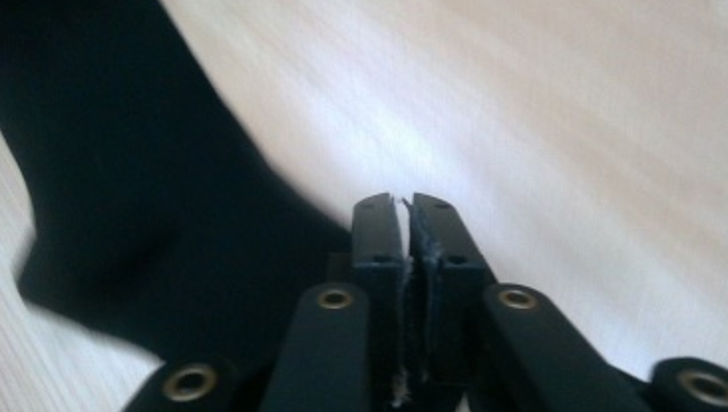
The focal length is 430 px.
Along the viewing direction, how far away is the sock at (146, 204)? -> 159 mm from the camera.
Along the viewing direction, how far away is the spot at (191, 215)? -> 157 mm from the camera.
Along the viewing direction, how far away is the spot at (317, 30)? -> 196 mm from the camera.
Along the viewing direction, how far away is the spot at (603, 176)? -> 165 mm from the camera.
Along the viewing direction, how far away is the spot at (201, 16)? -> 200 mm from the camera.
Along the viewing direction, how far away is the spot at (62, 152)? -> 169 mm from the camera.
